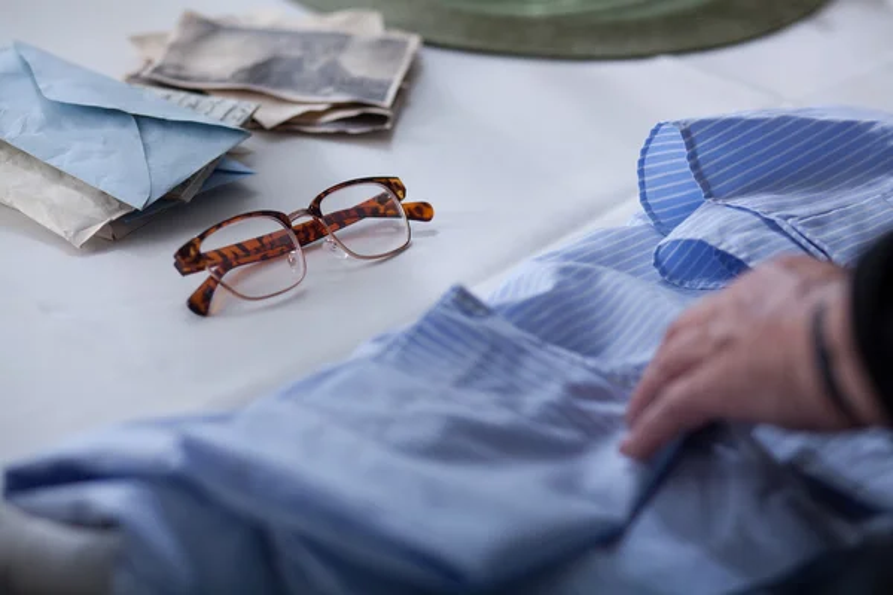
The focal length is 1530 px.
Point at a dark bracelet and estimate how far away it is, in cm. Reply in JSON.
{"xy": [828, 369], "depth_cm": 63.3}
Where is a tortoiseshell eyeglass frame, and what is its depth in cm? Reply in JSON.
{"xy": [293, 237], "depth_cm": 89.3}
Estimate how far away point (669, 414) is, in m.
0.67
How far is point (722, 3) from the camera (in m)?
1.22
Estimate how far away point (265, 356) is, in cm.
82.8
